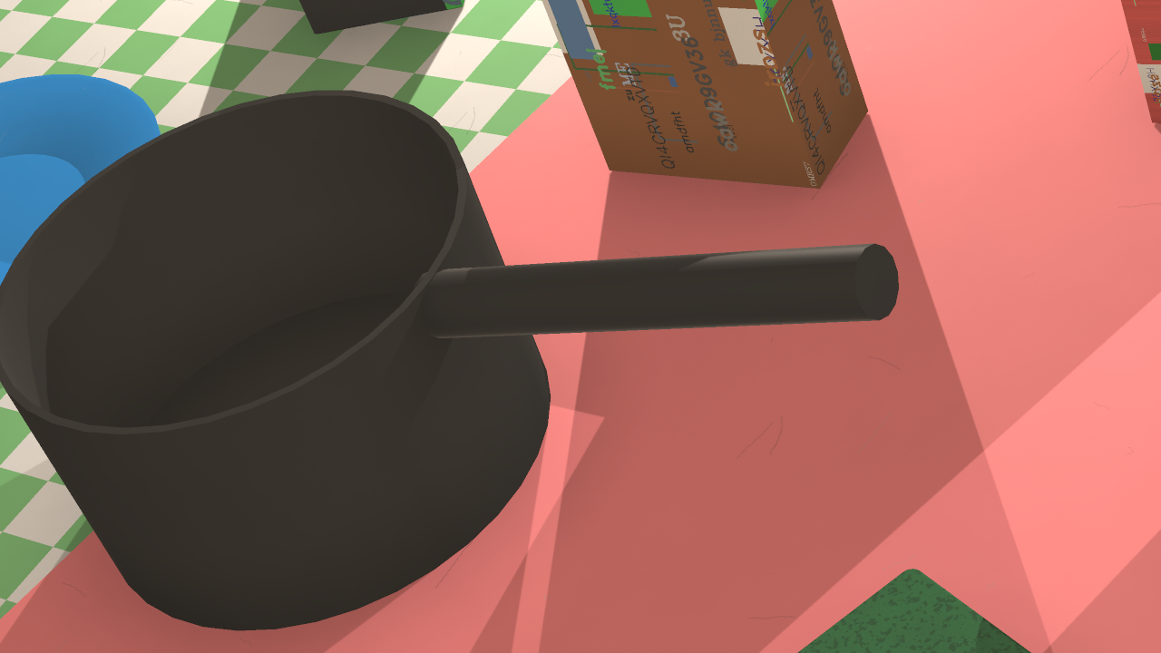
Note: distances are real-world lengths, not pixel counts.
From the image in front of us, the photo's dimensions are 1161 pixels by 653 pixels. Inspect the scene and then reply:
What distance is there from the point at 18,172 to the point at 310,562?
34.0 centimetres

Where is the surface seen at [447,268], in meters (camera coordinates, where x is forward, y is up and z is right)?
(1.008, 0.019, -0.042)

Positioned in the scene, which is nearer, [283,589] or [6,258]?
[283,589]

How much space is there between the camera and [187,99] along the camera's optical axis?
1307mm

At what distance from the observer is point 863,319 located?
0.90 m

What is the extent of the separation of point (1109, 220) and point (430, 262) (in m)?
0.24

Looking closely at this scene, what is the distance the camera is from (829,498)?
3.307 ft

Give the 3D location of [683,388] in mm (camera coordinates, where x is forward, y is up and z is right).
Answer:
(1070, -21, 35)

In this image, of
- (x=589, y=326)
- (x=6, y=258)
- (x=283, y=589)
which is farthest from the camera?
(x=6, y=258)

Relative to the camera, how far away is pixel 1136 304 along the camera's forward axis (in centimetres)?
103.1

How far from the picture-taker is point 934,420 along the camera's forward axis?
1.02 m

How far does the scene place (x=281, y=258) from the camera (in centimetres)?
114.9

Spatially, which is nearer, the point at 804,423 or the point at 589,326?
the point at 589,326

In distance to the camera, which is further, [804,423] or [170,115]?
[170,115]

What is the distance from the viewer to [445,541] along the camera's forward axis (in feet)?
3.41

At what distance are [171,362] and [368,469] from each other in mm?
165

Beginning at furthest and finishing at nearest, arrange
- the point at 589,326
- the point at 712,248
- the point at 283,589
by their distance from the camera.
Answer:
1. the point at 712,248
2. the point at 283,589
3. the point at 589,326

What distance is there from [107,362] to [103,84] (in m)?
0.22

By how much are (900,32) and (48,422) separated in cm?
36.8

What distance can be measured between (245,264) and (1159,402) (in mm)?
344

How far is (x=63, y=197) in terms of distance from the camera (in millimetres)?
1274

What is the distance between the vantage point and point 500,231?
3.837 ft

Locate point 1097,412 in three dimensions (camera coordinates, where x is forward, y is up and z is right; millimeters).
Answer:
(999, -27, 164)
